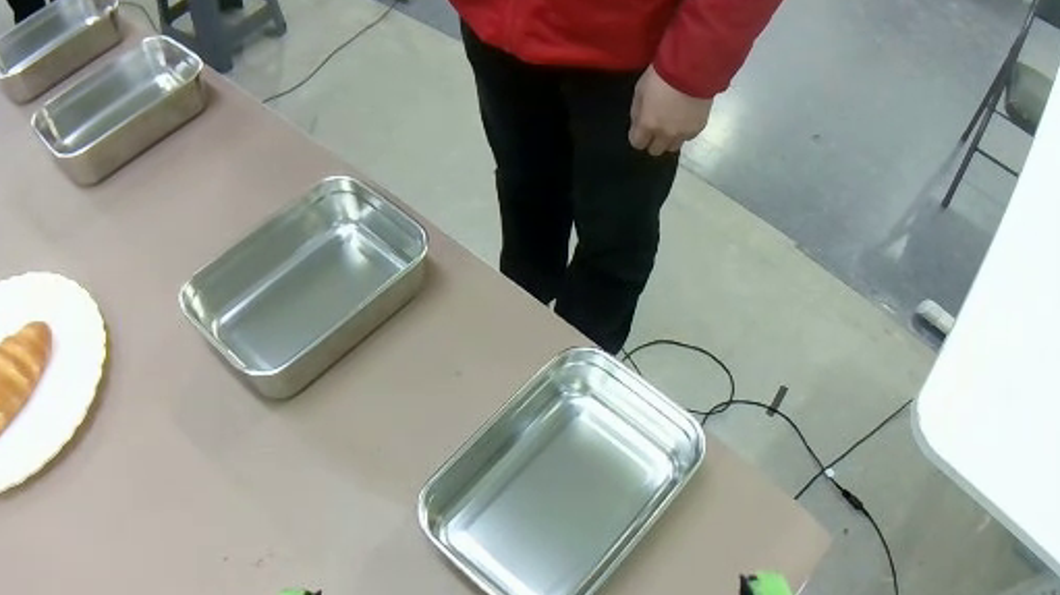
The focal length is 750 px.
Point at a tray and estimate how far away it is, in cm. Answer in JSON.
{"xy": [314, 280], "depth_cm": 62.8}
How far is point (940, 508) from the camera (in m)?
1.467
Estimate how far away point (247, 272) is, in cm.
60.7
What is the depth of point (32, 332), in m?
0.574
